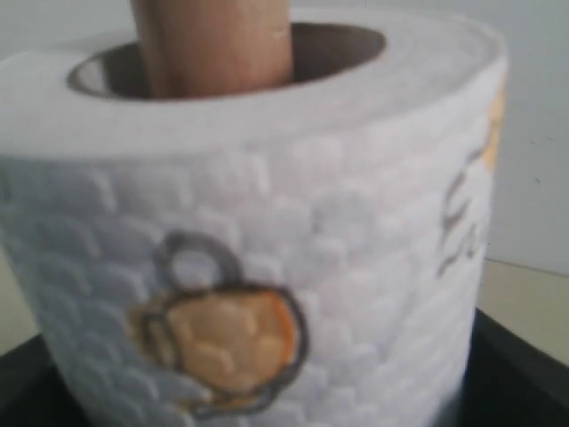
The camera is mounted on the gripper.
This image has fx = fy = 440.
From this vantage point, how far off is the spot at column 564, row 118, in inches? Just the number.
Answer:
13.6
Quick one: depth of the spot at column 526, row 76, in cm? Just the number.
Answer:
34.3
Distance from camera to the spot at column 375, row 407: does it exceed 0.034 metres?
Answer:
Yep
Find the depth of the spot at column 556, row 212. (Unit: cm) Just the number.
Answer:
38.3
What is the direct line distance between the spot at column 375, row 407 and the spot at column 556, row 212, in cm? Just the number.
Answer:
39.1
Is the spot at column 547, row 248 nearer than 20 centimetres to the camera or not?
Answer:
Nope
